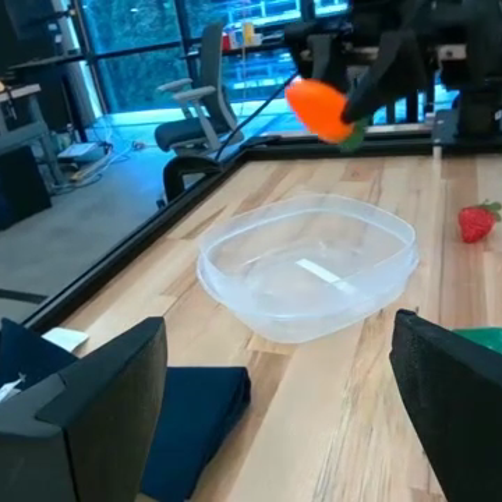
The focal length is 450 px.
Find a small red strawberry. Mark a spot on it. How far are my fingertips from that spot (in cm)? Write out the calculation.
Where the fingertips would meet: at (275, 335), depth ~ 11.0 cm
Small red strawberry: at (477, 216), depth ~ 42.8 cm
Ahead = object depth - fingertip depth = 42.8 - 11.0 = 31.8 cm
Right of the fingertips ~ 22.2 cm
Down from the fingertips ~ -5.7 cm
Total distance = sqrt(ahead**2 + right**2 + down**2) = sqrt(31.8**2 + 22.2**2 + (-5.7)**2) = 39.2 cm
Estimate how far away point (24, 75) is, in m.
3.898
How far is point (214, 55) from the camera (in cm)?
284.8
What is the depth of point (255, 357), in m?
0.338
